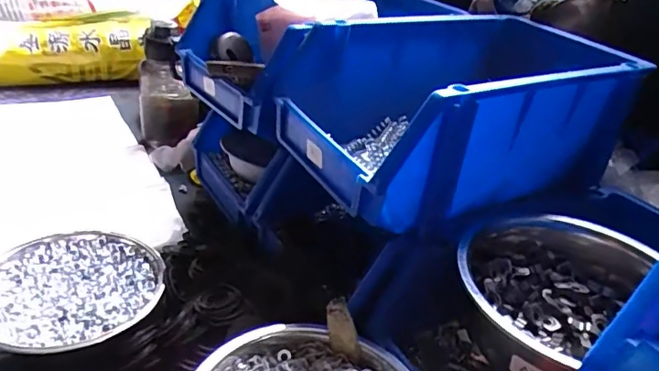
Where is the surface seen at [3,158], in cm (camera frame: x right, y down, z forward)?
(-63.6, -5.4, 101.1)

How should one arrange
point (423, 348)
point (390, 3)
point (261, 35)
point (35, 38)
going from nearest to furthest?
point (423, 348) < point (261, 35) < point (390, 3) < point (35, 38)

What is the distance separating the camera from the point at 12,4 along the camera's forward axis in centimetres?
105.5

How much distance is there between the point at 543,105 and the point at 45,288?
50.5cm

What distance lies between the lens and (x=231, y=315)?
489mm

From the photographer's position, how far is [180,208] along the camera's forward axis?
0.75 meters

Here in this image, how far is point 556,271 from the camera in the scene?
0.50 metres

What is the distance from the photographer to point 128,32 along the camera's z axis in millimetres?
1083

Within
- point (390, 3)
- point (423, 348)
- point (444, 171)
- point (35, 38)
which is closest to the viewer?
point (444, 171)

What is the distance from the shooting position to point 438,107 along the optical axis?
1.277ft

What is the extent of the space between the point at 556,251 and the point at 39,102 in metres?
0.95

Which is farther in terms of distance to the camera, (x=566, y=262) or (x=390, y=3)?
(x=390, y=3)

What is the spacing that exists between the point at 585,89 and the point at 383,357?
1.034 feet

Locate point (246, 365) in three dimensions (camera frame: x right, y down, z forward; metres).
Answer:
(-0.069, 0.149, 0.431)

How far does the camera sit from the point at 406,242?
47.0 centimetres

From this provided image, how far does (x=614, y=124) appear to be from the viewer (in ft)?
1.81

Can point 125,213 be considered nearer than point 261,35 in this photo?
No

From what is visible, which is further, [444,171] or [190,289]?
[190,289]

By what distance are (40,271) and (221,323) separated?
0.651ft

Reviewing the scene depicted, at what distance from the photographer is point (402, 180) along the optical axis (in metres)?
0.41

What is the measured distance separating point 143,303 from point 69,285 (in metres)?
0.09

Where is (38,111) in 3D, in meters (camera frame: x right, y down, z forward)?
(-0.562, -0.144, 1.001)

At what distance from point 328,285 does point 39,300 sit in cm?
27.4
